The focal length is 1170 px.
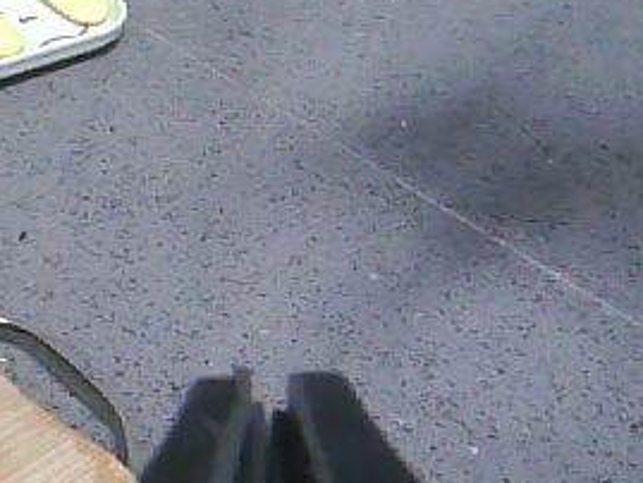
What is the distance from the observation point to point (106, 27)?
1.810ft

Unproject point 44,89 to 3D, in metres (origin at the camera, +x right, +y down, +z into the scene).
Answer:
(-0.126, -0.069, 0.523)

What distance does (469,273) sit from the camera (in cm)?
47.6

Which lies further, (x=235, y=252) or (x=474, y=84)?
(x=474, y=84)

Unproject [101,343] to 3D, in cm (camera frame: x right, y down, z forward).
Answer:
(-7.6, 3.5, 40.5)

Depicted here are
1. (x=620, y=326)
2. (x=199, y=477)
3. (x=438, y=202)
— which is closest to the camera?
(x=199, y=477)

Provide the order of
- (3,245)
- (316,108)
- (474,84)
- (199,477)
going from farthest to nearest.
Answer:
(474,84)
(316,108)
(3,245)
(199,477)

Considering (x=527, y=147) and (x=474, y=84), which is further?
(x=474, y=84)

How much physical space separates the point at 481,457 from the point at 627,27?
374mm

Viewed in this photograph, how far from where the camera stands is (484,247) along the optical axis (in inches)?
19.31

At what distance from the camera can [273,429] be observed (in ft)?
0.42

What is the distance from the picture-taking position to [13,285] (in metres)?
0.42

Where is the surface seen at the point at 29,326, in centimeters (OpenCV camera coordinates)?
(-10.1, 2.9, 40.5)

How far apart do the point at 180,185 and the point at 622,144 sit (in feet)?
0.75

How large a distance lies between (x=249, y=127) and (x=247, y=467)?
0.43 meters

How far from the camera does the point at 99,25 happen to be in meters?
0.57

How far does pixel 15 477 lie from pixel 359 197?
0.21 m

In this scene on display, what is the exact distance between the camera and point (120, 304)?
422 millimetres

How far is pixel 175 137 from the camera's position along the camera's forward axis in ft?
1.68

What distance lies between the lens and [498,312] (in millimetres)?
459

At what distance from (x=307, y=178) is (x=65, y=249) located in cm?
11.6

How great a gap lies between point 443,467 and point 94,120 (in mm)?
224
